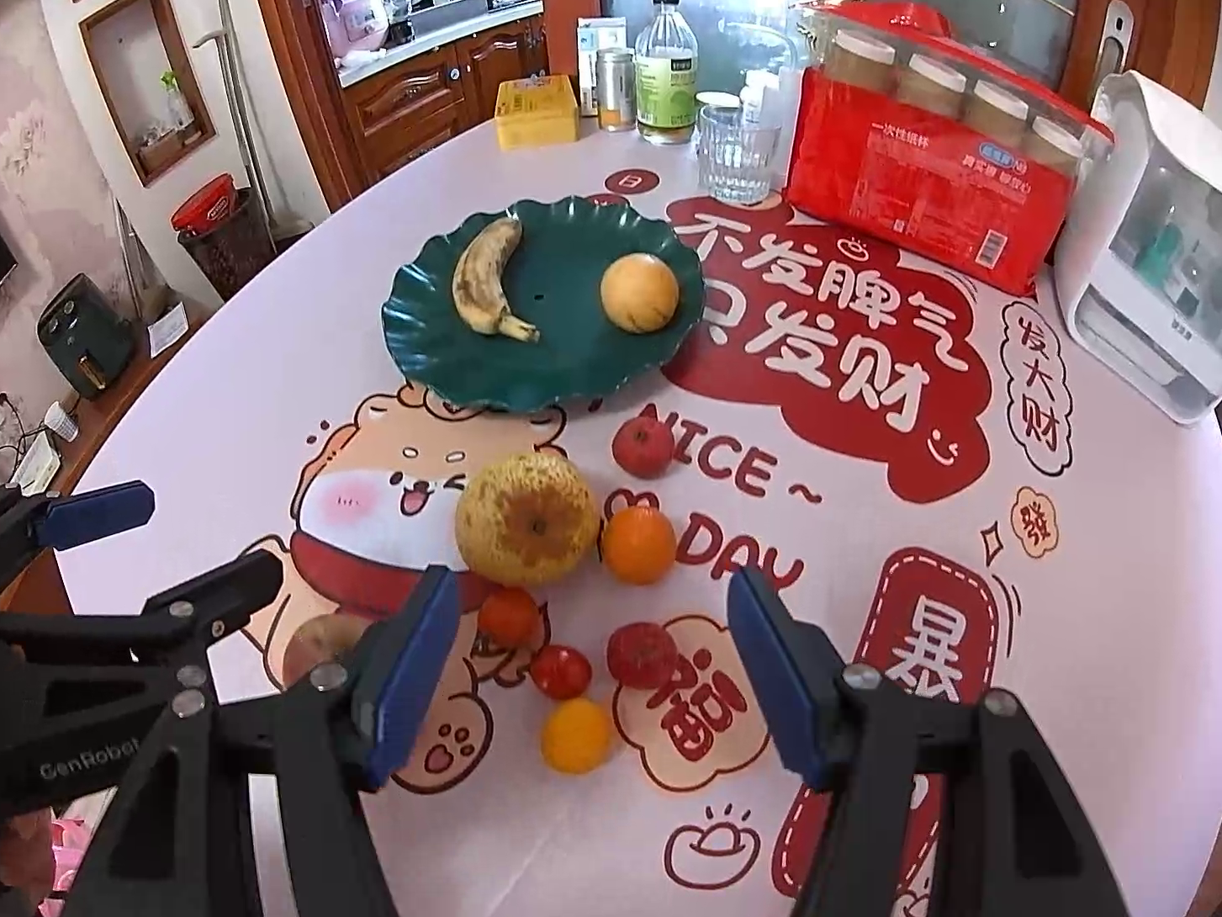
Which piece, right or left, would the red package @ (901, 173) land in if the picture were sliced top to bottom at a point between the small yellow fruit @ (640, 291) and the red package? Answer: right
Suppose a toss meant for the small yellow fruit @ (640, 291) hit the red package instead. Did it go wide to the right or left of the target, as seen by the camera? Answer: right
